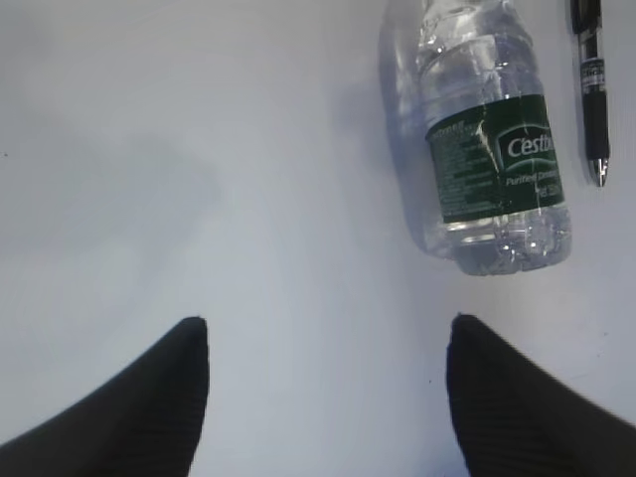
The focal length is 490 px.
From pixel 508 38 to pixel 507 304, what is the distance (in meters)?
0.149

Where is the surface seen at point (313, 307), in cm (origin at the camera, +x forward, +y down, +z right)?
(29.1, 5.1, -0.3)

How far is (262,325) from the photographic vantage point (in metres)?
0.291

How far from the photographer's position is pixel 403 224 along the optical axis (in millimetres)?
291

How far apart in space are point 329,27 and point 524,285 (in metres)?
0.191

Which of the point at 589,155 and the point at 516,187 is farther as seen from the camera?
the point at 589,155

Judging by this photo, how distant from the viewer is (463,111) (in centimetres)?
23.9

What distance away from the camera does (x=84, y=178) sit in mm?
289

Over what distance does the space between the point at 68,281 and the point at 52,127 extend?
0.091m

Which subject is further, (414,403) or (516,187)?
(414,403)

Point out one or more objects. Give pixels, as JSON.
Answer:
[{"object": "water bottle", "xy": [493, 148]}]

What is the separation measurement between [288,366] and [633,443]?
0.238 meters

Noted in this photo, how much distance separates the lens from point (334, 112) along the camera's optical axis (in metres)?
0.289

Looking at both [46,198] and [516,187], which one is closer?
[516,187]

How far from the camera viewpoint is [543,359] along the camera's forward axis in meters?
0.293

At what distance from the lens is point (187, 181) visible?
28.9cm

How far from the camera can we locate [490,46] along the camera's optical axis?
0.238 metres

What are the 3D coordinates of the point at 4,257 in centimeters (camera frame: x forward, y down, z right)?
(28.9, 2.1, -18.4)
